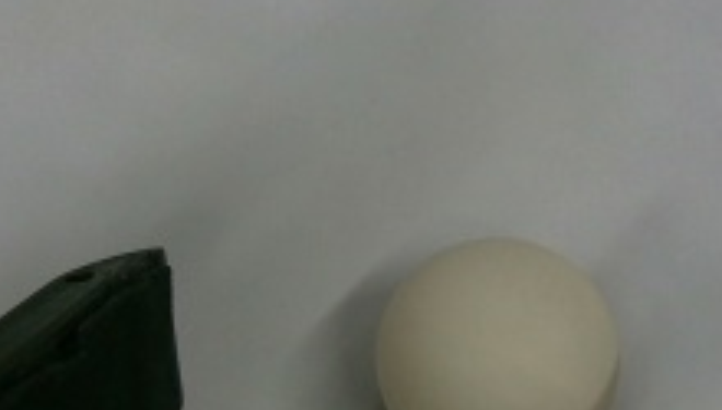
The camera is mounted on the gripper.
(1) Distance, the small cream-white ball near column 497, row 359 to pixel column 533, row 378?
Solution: 0.6 cm
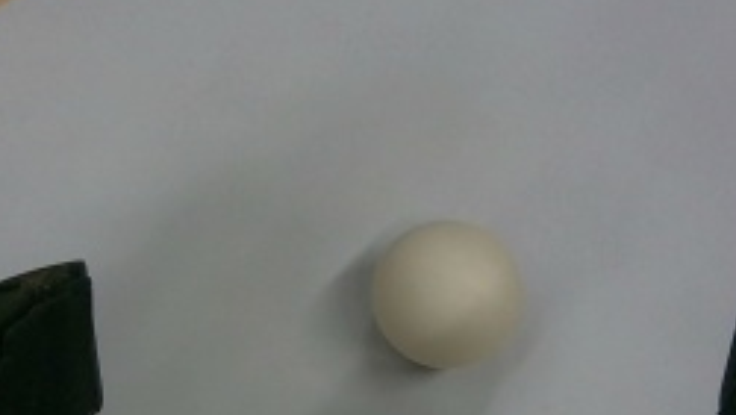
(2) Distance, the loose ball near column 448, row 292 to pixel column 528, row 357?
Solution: 4.9 cm
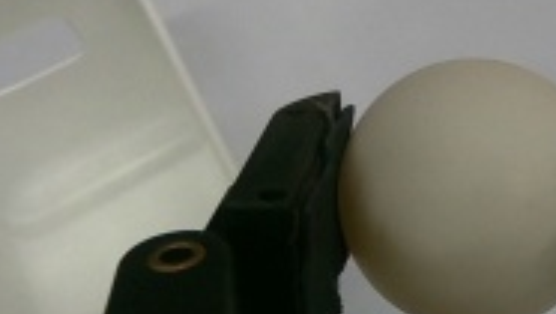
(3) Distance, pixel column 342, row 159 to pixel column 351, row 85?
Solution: 20.3 cm
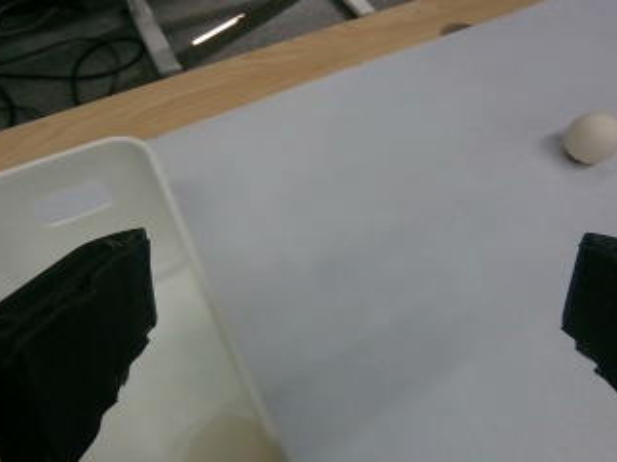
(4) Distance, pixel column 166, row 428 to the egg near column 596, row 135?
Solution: 35.1 cm
